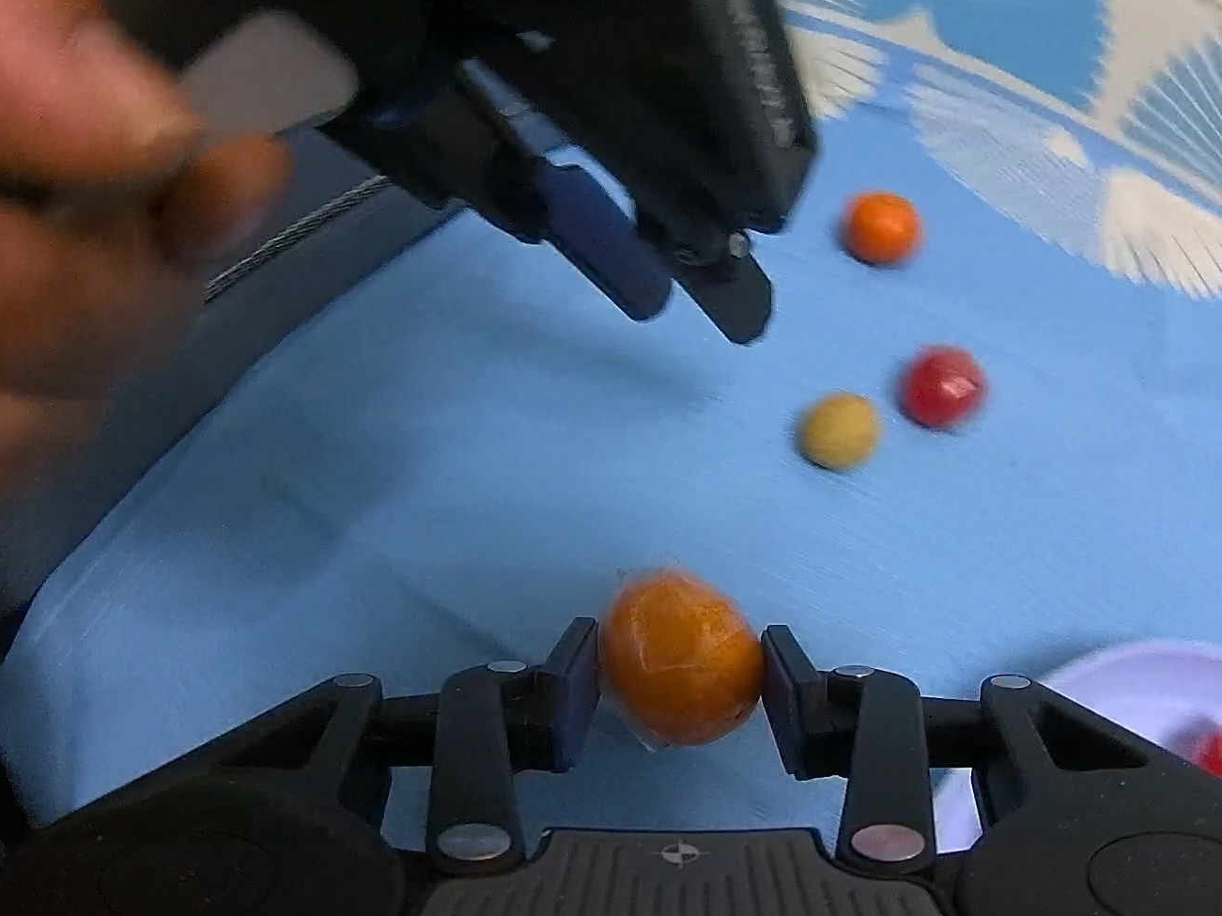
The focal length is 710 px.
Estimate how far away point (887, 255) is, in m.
0.30
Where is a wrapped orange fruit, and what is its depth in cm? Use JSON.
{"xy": [680, 662], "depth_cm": 12.6}
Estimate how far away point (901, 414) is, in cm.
25.3
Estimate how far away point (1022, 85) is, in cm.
39.9
